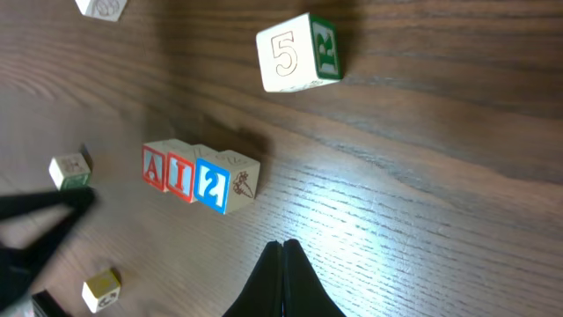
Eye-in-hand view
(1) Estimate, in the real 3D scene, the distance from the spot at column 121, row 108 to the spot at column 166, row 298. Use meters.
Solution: 0.199 meters
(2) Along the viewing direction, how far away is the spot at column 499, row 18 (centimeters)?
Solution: 11.0 centimeters
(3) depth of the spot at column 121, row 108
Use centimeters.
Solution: 27.7 centimeters
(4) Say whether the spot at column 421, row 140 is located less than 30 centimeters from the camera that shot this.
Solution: Yes
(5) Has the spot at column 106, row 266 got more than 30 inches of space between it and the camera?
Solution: No
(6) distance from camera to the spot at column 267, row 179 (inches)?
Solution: 7.5 inches
